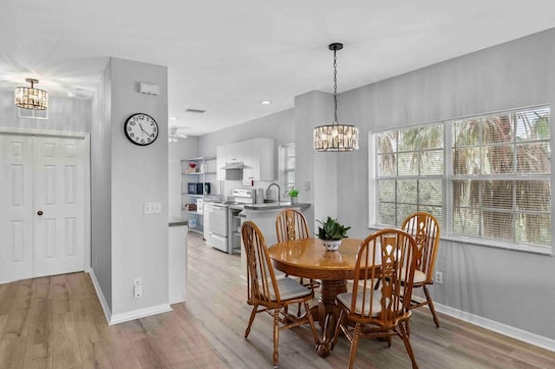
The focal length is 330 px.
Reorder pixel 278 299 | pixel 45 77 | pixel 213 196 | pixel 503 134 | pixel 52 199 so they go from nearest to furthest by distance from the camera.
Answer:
pixel 278 299 < pixel 503 134 < pixel 45 77 < pixel 52 199 < pixel 213 196

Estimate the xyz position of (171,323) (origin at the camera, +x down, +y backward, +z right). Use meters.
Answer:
(1.32, -3.14, -1.00)

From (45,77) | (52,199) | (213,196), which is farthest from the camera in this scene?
(213,196)

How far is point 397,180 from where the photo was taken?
3.91 metres

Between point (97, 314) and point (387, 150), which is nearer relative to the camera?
point (97, 314)

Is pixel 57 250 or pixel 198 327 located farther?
pixel 57 250

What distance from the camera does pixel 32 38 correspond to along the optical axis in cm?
278

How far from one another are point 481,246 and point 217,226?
4.52 meters

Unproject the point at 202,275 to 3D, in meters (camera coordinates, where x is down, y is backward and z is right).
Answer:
(1.28, -4.67, -1.05)

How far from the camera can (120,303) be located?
3.21 meters

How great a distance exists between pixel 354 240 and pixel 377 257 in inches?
33.4

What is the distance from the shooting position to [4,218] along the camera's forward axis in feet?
14.2

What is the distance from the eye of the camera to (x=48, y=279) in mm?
4479

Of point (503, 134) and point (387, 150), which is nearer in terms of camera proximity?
point (503, 134)

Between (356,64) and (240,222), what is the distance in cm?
359

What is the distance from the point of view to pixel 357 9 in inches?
94.0

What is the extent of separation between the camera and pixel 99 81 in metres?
3.90

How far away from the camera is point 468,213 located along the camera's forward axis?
327cm

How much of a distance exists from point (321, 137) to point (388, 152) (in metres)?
1.33

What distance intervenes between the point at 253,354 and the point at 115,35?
9.16ft

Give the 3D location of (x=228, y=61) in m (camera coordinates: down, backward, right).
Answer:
(-1.25, -3.39, -0.50)

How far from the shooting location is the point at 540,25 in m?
2.65

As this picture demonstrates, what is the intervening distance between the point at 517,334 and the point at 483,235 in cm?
86
